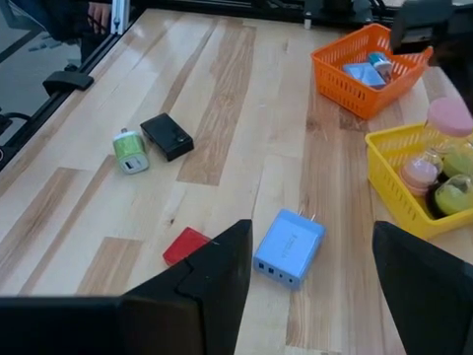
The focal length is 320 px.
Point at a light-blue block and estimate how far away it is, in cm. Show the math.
Position in the image: (288, 248)
Opposite edges: (273, 279), (303, 218)
Span in the image = √((303 - 273)² + (279 - 218)²) = 68 px
Real span ≈ 5.9 cm
Distance from the camera = focal length · real span / span in the image = 320 · 5.9 / 68 = 27.8 cm
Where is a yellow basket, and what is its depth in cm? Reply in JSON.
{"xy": [395, 144], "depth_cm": 34.6}
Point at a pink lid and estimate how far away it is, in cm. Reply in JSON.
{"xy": [450, 118], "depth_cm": 27.5}
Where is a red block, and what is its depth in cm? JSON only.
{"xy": [191, 240], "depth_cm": 28.1}
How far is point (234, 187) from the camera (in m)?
0.341
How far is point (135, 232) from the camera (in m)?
0.300
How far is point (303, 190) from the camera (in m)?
0.344
